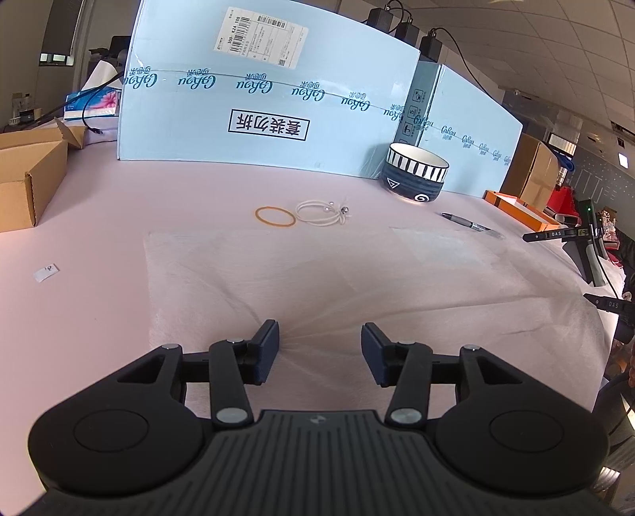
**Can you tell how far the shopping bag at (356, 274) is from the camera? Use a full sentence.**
The z-distance from the camera to the shopping bag at (356, 274) is 25.0 cm.

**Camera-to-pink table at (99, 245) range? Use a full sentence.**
The depth at the pink table at (99, 245) is 19.1 cm.

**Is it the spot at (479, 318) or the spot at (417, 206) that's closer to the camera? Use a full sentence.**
Comparing how far the spot at (479, 318) and the spot at (417, 206) are from the camera, the nearer is the spot at (479, 318).

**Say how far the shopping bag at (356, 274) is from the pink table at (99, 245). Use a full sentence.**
The direct distance between the shopping bag at (356, 274) and the pink table at (99, 245) works out to 21.7 cm.

